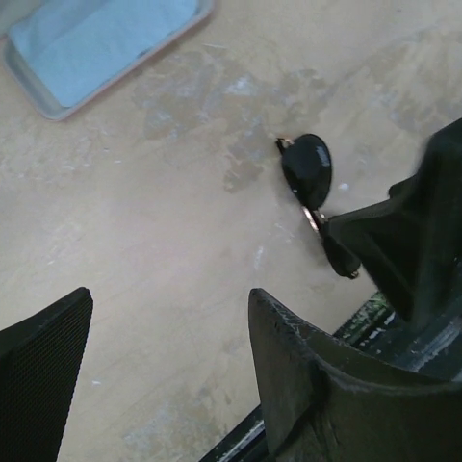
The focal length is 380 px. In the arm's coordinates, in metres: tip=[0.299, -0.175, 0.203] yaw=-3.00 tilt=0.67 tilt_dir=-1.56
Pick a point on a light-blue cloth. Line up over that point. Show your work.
Light-blue cloth: pixel (77, 43)
Where the gripper would land: (157, 226)
Error right in the image ≈ -0.061 m
Error up in the image ≈ 0.146 m
Image right, in the arm's axes = (cos(yaw), sin(yaw)) = (cos(-3.00), sin(-3.00)) = (-0.990, -0.141)
Image up, in the arm's axes = (-sin(yaw), cos(yaw)) = (0.141, -0.990)
Move = error right · image right + error up · image up = -0.061 · (-0.990, -0.141) + 0.146 · (0.141, -0.990) = (0.081, -0.136) m
Target = tip + move = (0.299, -0.175) + (0.081, -0.136) = (0.380, -0.311) m
Distance to move = √(0.081² + (-0.136)²) = 0.158 m
Already lined up (within 0.02 m)? 0.158 ≥ 0.02, so no
